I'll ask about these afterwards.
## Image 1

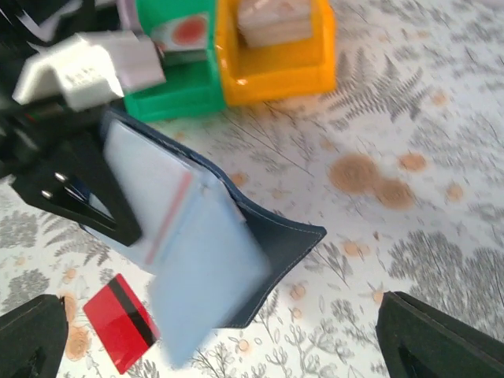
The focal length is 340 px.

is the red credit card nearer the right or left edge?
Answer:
left
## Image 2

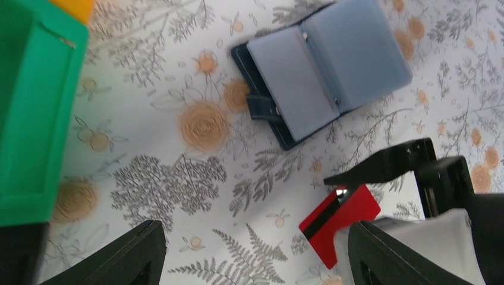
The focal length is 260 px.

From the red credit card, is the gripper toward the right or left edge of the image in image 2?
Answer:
left
